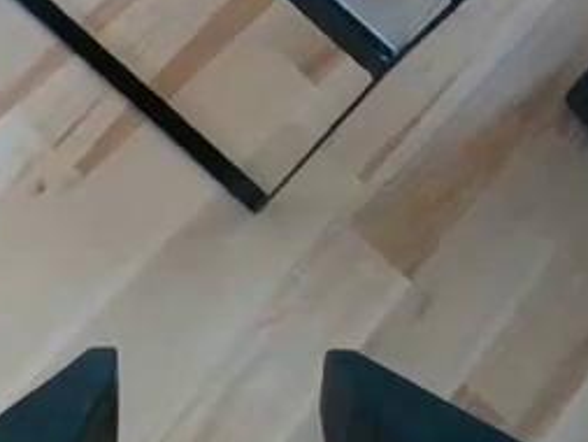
The range from the camera to the point at 347,159 is 0.359 m.
The point at 108,131 lies at roughly 0.323 m from the camera.
The depth at the point at 510,61 is 0.412 m.
The camera is separated from the point at 147,357 by 0.297 m.
